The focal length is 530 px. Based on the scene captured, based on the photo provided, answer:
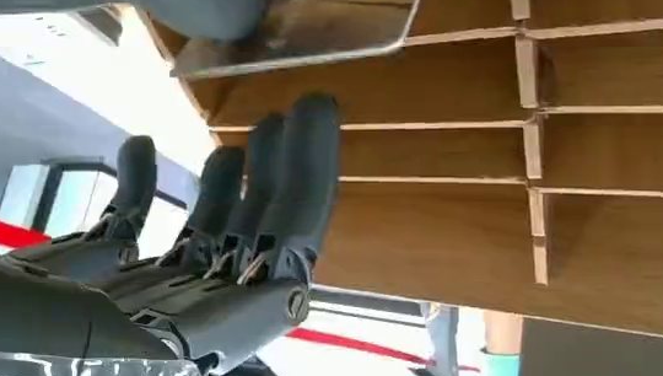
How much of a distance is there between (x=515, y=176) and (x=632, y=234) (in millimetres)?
60

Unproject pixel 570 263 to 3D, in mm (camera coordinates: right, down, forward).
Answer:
(85, 27, 206)

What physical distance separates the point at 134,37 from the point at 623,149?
0.283m

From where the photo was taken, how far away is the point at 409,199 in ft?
0.785

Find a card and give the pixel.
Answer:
[313, 23]

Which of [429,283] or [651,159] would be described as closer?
[651,159]

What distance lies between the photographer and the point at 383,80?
0.575ft

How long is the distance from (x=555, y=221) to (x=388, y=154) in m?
0.070

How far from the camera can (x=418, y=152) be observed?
190 mm

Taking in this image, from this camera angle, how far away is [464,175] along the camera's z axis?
0.179 meters

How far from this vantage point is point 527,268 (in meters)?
0.211

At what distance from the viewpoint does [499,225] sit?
22.1 cm

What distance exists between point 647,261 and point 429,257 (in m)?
0.074

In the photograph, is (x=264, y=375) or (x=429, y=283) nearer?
(x=429, y=283)

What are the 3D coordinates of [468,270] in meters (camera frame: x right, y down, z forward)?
(0.053, 0.032, 0.219)

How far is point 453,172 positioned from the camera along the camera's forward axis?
0.594 feet

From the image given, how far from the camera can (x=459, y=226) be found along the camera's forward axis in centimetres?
22.7

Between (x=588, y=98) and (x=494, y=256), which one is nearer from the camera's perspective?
(x=588, y=98)
